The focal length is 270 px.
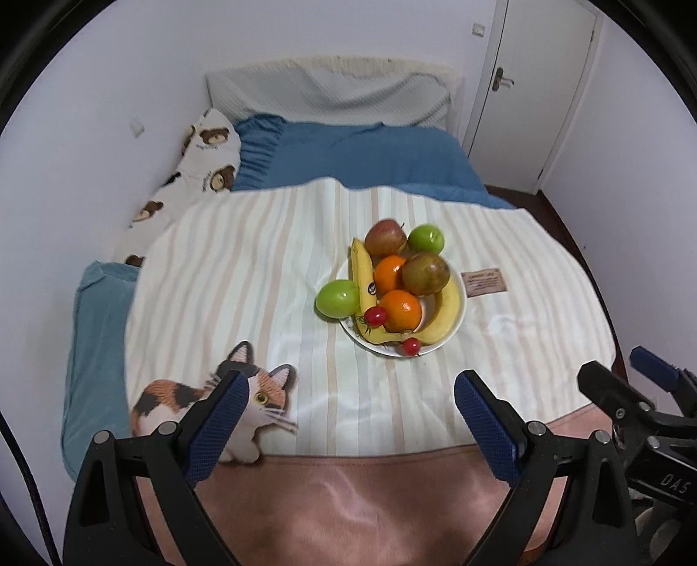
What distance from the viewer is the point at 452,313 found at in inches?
13.19

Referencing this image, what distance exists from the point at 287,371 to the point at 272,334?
0.166ft

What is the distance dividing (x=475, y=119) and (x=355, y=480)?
6.228 feet

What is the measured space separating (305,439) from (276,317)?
0.509ft

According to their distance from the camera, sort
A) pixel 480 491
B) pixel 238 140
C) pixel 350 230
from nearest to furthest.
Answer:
pixel 480 491, pixel 350 230, pixel 238 140

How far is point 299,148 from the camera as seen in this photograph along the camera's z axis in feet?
3.672

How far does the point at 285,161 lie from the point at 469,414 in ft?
3.985

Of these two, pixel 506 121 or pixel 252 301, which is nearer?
pixel 252 301

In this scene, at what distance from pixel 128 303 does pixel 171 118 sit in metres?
0.895

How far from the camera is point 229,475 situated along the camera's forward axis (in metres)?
0.222

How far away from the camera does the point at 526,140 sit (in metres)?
1.381

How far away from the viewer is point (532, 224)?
0.443 meters

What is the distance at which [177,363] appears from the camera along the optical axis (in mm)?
278

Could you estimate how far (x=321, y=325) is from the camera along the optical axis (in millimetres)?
340

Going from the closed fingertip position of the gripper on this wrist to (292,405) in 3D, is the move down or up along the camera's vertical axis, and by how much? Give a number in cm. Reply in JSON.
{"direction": "down", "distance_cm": 9.2}

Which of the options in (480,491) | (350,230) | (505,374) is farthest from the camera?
(350,230)

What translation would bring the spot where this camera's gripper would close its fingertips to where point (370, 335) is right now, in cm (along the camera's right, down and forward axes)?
(2.4, 1.7, 20.1)

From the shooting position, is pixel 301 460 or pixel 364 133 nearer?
pixel 301 460

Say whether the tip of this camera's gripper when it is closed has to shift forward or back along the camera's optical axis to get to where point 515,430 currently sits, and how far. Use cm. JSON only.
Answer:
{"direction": "back", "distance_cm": 6.7}

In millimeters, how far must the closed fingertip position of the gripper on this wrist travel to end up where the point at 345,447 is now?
190

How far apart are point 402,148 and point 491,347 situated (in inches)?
45.62

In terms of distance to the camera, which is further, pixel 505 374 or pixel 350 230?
pixel 350 230

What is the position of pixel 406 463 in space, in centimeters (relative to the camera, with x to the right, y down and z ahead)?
(6.1, 19.1, 25.2)

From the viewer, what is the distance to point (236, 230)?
39.0 cm

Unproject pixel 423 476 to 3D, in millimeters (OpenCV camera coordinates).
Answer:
(82, 207, 243)

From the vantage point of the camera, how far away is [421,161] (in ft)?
3.648

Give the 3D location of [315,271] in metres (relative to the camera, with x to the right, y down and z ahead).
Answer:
(-0.053, -0.032, 0.379)
